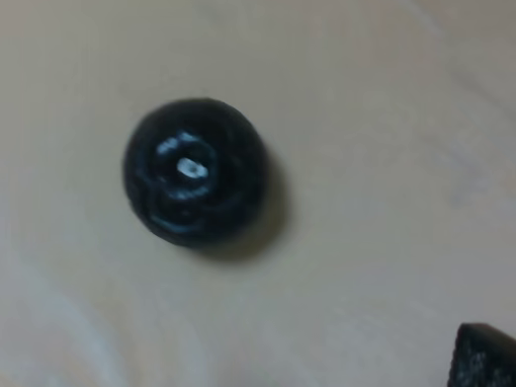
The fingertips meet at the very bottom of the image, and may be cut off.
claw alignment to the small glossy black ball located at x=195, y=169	left by 0.002 m; up by 0.006 m
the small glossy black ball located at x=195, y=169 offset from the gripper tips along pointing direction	0.114 m
